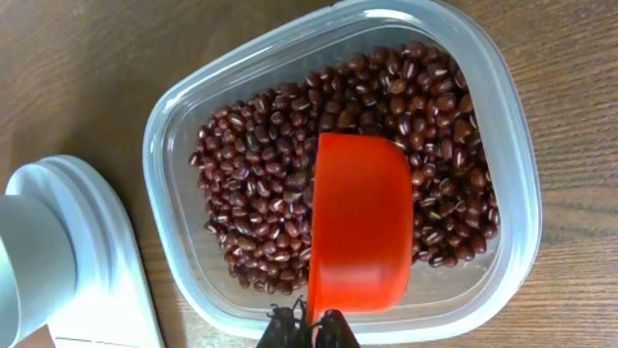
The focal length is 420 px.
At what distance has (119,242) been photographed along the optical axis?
0.318m

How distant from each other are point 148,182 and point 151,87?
127 mm

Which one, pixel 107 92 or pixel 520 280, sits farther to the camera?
pixel 107 92

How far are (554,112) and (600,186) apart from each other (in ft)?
0.114

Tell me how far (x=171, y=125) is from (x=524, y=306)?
0.183m

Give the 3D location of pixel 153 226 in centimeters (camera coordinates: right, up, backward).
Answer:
(-12.0, -4.1, -32.6)

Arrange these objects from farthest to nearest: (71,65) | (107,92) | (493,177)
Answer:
(71,65), (107,92), (493,177)

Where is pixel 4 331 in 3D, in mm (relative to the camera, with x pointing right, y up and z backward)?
(-238, -123, -327)

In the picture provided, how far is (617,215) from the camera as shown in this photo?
16.4 cm

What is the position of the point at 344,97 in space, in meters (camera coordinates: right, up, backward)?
(0.015, 0.031, -0.171)

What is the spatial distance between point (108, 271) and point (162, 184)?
158 millimetres

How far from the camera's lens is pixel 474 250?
0.157 metres

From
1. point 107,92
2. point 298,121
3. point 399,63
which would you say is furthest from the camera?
point 107,92

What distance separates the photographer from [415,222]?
6.51 inches

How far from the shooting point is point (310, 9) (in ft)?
0.732

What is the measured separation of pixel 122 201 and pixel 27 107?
158mm

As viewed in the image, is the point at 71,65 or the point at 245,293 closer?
the point at 245,293

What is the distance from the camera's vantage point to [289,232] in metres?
0.189

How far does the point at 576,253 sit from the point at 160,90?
267mm

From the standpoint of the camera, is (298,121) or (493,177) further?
(298,121)

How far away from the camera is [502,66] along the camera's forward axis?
0.118 m

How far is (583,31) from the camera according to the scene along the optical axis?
16.1 cm

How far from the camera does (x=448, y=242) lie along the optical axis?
162 millimetres
